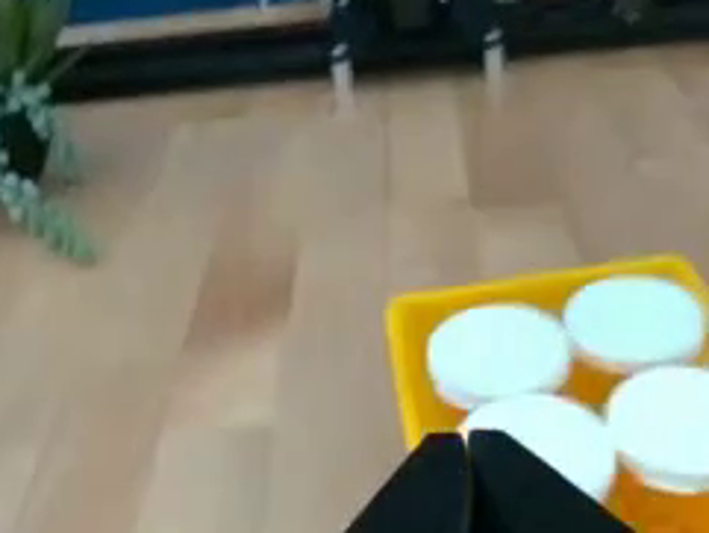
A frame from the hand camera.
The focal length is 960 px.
**Question:** Checking: how far is the spot at pixel <330, 293> from my camera right now? No need to be exact.
**Answer:** About 471 mm.

**Question:** The spot at pixel <507, 463> is how far from the camera? No need to be exact.
**Answer:** About 93 mm.

**Question:** In three-dimensional space, how far apart are the spot at pixel <581, 346> and the spot at pixel <507, 463>? No need to be exact.
**Answer:** About 226 mm.

**Question:** I'd like to know the distance between the spot at pixel <330, 293> and the spot at pixel <198, 334>. No need to be exact.
**Answer:** About 67 mm.

**Question:** camera to the spot at pixel <613, 136> distance pls
No need to be exact.
**Answer:** About 573 mm.

**Question:** Measure the spot at pixel <613, 136> to the spot at pixel <204, 25>, straight line. No need to be exact.
**Answer:** About 395 mm.

**Question:** Is the separation between the spot at pixel <198, 334> and the camera under 800 mm?
**Answer:** Yep.

